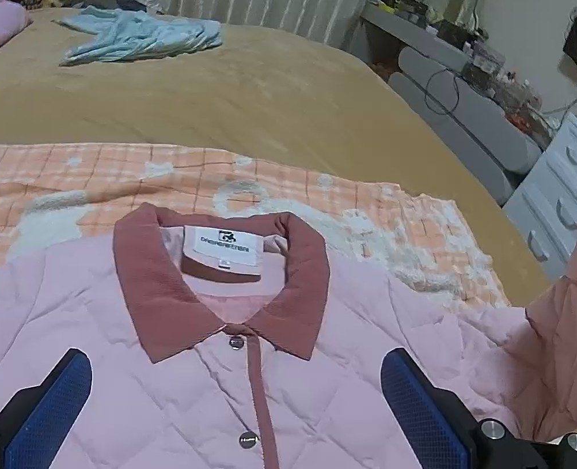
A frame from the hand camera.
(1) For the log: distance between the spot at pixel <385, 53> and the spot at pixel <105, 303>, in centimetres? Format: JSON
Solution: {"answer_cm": 270.9}
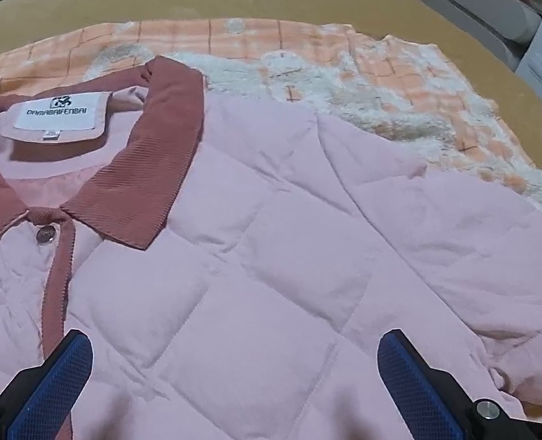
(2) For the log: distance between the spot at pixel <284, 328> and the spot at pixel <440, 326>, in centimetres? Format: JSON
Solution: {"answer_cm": 8.5}
